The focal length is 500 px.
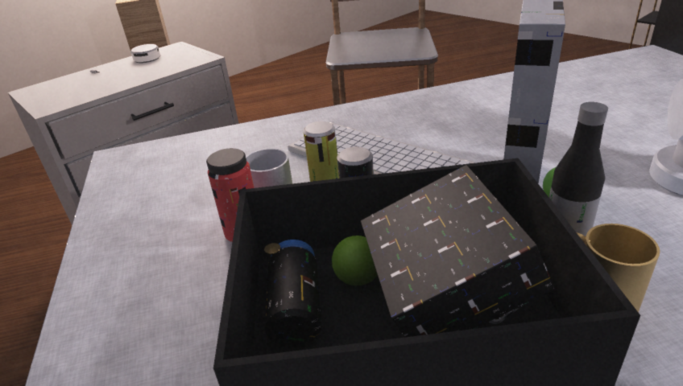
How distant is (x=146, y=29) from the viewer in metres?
2.32

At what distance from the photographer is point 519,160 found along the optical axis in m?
0.71

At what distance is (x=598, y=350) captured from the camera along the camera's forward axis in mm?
488

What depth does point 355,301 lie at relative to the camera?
0.67 metres

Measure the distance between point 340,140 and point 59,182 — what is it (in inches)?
36.42

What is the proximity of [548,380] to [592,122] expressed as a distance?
0.968ft

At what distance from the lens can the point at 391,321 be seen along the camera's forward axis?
633 millimetres

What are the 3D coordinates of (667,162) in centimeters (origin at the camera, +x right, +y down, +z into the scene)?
(54.3, -5.2, 82.6)

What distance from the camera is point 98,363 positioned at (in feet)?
2.02

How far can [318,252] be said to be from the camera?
0.76 m

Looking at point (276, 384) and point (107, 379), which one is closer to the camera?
point (276, 384)

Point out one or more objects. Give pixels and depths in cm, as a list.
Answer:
- box (453, 257): 50.9 cm
- jar (228, 184): 72.4 cm
- can (321, 150): 81.0 cm
- bottle (581, 170): 60.7 cm

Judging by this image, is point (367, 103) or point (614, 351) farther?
point (367, 103)

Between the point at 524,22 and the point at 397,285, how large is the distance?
37.4cm

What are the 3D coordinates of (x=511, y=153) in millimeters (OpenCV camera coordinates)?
(248, -58, 722)

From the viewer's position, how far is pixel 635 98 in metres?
1.11

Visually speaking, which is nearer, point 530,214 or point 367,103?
point 530,214

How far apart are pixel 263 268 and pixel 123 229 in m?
0.29
